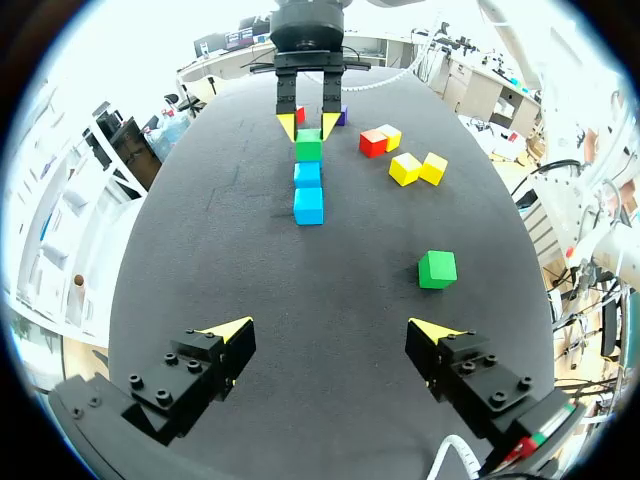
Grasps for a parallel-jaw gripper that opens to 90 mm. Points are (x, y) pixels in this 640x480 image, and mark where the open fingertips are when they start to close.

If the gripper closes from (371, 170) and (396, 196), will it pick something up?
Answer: No

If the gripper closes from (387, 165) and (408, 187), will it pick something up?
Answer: Yes

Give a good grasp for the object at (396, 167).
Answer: [[390, 157], [420, 191]]

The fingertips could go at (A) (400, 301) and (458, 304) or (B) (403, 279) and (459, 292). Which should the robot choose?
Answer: B

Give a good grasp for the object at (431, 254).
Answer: [[416, 247], [445, 302]]

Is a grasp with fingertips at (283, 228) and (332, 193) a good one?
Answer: Yes

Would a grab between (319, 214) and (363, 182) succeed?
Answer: No

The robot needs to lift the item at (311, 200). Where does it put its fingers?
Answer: [[289, 211], [332, 209]]

